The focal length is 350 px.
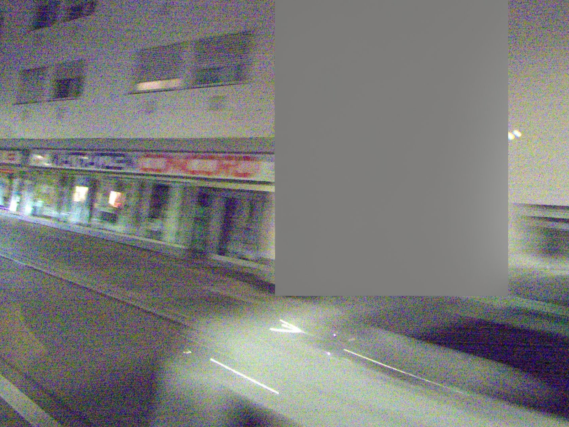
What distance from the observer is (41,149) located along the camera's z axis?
16.1 meters

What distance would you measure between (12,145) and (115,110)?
24.9ft

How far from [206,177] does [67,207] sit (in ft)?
25.2

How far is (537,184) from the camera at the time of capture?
4.97 m

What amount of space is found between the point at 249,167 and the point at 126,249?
466 cm

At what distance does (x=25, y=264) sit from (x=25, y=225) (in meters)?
9.06

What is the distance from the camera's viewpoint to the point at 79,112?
12373 mm

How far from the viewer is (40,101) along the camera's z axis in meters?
13.9

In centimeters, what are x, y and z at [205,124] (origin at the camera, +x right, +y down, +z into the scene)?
(-205, -223, 940)

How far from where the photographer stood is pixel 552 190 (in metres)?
4.85

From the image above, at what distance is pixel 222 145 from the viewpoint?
967 centimetres

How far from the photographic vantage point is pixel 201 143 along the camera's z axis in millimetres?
9965

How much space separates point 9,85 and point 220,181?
10.9m

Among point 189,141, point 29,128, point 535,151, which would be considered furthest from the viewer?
point 29,128

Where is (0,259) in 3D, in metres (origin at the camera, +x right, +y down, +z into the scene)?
(-5.83, 0.91, 7.57)

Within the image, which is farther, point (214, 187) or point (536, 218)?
point (214, 187)

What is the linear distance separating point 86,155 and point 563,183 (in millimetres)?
15027

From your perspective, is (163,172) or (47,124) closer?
(163,172)

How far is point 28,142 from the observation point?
14472 millimetres

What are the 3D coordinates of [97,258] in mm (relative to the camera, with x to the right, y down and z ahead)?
(-4633, 1071, 8989)

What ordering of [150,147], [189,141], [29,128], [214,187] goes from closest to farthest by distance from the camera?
[189,141]
[214,187]
[150,147]
[29,128]

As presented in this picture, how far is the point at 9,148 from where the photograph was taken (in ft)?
57.2

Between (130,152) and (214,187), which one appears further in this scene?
(130,152)
